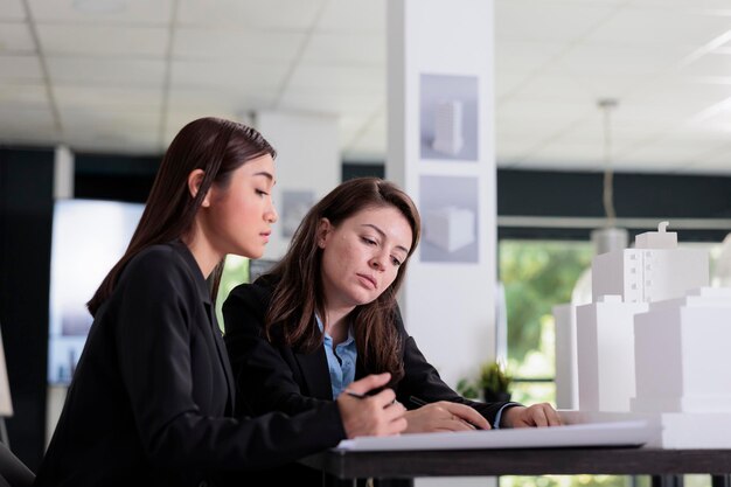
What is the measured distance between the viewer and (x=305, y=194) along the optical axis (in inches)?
284

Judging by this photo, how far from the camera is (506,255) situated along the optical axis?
30.3 feet

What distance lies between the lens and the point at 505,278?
9.24 meters

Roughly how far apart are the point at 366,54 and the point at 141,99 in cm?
177

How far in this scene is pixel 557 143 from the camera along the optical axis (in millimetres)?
8102

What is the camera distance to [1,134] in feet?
25.9

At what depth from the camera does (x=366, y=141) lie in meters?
8.16

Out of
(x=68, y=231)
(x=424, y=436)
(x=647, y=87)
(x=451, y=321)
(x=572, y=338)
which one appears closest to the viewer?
(x=424, y=436)

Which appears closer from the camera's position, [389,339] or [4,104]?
[389,339]

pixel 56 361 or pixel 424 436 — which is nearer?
pixel 424 436

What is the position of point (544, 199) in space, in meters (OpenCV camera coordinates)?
(1.51, -0.37, 9.09)

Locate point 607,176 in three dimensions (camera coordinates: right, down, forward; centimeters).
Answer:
(203, -56, 905)

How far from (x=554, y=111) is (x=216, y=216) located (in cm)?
575

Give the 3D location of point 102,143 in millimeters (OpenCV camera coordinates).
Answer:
(-1997, -762, 8180)

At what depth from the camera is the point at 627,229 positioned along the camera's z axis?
9203 mm

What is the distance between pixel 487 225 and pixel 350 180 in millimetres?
2464

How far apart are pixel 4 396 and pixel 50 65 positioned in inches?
73.9

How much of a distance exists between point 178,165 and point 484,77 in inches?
124

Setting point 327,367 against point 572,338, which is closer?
point 327,367

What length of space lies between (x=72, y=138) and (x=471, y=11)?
4.31 m

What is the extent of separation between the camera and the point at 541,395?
8961 mm

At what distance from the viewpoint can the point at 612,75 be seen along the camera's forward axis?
627 centimetres

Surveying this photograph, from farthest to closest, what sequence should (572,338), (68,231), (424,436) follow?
(68,231) → (572,338) → (424,436)
